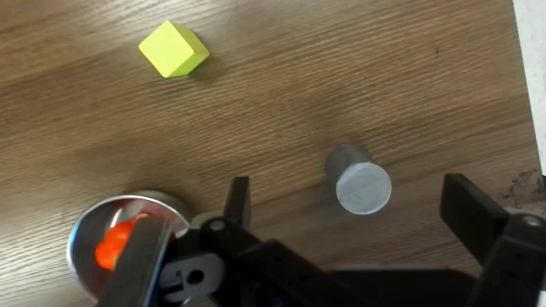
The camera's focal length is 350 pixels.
Give me the range from the camera to the spot at (x=388, y=224). Use centimetres. A rough figure will do.
It's about 34 cm away.

How far does the camera sit from the spot at (x=335, y=31) in centimetres? A rough figure will do.
The camera is 30 cm from the spot at (x=335, y=31).

What's the front-to-back distance from the spot at (x=463, y=229) to the spot at (x=325, y=93), relative to the camera in centimetres? A rough figure will do.
It's 17 cm farther away.

How far does the camera sit from the spot at (x=258, y=34) in centimetres? A rough figure will do.
Roughly 31 cm.

